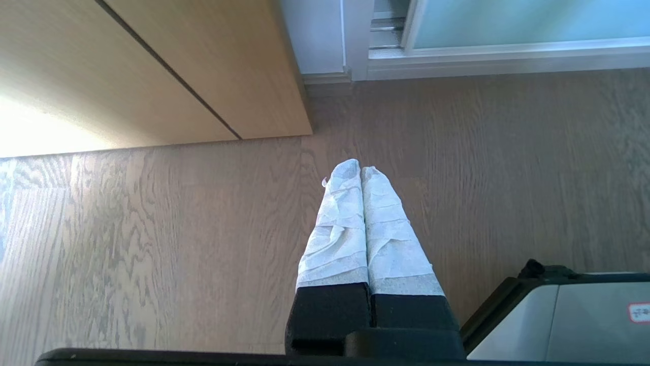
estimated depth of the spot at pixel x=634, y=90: 702 millimeters.
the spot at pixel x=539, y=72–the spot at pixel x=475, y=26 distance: 241 millimeters.
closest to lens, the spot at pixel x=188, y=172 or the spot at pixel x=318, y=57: The spot at pixel x=318, y=57.
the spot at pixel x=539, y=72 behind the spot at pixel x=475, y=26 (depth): 130 millimeters.
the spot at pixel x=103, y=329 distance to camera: 680 millimeters.
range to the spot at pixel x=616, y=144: 685 millimeters.
